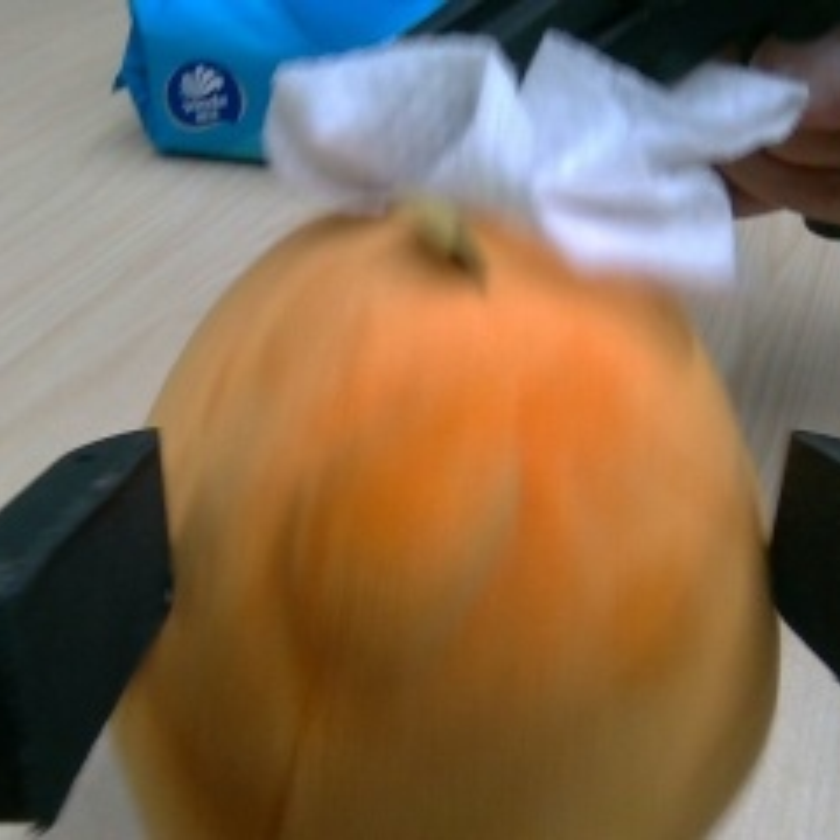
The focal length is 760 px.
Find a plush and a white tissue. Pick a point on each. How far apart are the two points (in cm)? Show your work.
Plush: at (460, 659), depth ≈ 9.1 cm
White tissue: at (579, 148), depth ≈ 11.2 cm
Difference across the image ≈ 7.1 cm
Depth difference = 11.2 - 9.1 = 2.1 cm
Total distance = sqrt(difference across the image^2 + depth difference^2) = sqrt(7.1^2 + 2.1^2) = 7.4 cm
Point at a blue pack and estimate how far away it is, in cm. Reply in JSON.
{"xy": [208, 47], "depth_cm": 30.9}
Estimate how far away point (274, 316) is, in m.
0.111
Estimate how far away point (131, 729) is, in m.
0.093
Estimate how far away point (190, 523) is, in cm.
9.2
